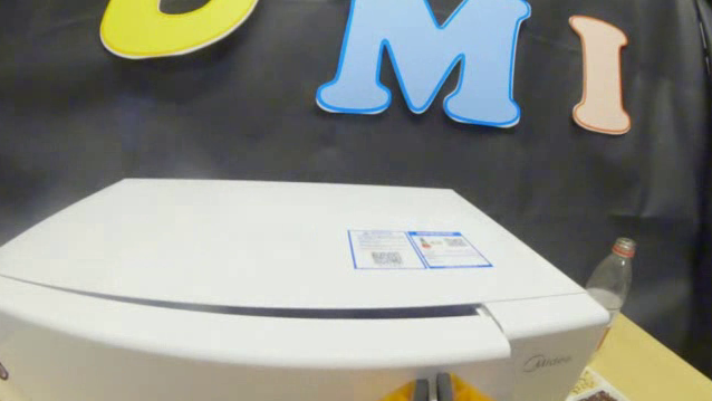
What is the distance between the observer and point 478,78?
0.562 meters

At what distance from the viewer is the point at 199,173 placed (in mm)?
536

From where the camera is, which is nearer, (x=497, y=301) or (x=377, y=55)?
(x=497, y=301)

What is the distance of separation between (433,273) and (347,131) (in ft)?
1.331

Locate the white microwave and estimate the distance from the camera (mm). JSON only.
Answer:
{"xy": [248, 305], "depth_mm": 164}

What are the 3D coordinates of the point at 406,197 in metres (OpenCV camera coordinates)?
(0.051, -0.004, 0.360)

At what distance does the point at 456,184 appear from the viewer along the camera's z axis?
601 millimetres

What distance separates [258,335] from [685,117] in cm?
100.3

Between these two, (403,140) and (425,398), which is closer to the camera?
(425,398)

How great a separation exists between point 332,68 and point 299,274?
44.3 centimetres

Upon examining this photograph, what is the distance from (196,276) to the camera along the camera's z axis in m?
0.186

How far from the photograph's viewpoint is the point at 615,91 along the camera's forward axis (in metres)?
0.581

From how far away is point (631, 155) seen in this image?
60.4 centimetres

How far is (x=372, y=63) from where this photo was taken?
541mm

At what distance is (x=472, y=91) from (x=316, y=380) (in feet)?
1.868

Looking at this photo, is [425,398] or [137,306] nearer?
[425,398]

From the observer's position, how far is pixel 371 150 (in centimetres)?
57.6

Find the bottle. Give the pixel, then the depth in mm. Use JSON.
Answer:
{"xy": [613, 276], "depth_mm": 371}

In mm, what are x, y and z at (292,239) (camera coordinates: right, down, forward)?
(-44, 30, 244)
